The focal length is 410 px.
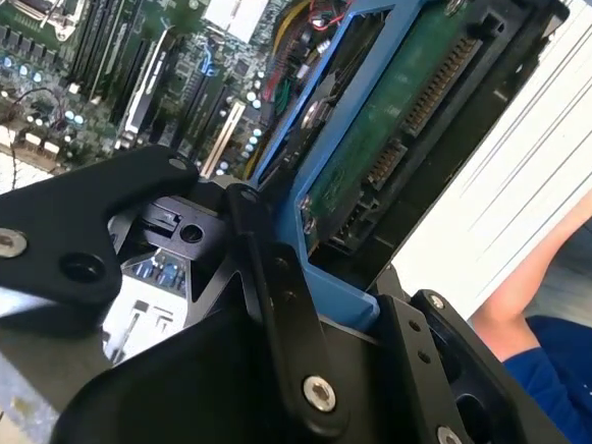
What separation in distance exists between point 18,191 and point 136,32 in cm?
34.7

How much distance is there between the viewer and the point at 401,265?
0.54 meters

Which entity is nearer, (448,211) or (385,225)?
(385,225)

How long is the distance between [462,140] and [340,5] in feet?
0.85

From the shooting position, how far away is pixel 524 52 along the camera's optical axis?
9.7cm

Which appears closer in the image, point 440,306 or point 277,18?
point 440,306

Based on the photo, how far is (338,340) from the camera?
0.10m

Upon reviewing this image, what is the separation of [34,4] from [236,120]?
207 mm

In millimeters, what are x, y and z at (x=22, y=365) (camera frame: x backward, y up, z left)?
(-62, -22, 42)

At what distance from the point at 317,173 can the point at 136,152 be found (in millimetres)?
54

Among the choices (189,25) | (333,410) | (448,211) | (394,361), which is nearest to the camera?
(333,410)

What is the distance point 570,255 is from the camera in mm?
926

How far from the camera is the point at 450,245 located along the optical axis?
52.9cm

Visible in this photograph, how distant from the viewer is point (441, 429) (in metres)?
0.07

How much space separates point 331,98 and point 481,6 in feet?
0.19

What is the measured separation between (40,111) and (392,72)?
1.310 ft

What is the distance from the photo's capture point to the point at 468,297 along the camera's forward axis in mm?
574

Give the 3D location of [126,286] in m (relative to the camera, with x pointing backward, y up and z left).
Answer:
(-0.316, -0.051, 0.133)

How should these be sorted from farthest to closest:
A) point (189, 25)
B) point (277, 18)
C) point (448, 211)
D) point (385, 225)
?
point (448, 211), point (189, 25), point (277, 18), point (385, 225)

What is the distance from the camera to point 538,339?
2.660 feet

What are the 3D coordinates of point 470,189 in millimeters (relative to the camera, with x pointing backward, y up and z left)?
(-491, 39, -212)

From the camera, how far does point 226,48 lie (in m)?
0.38

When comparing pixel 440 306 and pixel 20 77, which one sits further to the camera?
pixel 20 77
